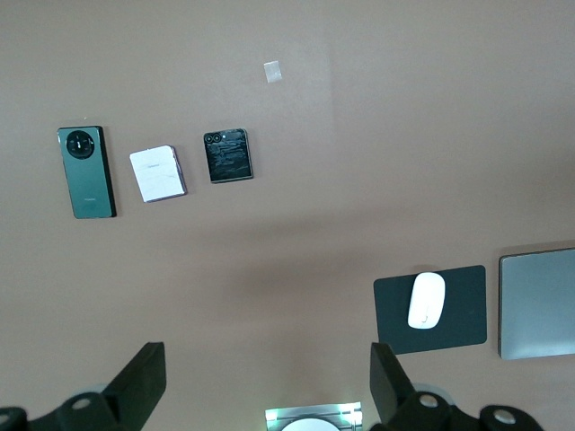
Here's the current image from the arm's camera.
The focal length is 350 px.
From the camera's point of view, which is nearer: point (341, 102) or point (187, 363)?
Point (341, 102).
From the camera's point of view, which is nearer: point (210, 170) or point (62, 412)?
Point (62, 412).
Point (37, 276) closer than 300mm to the lens?
Nope.
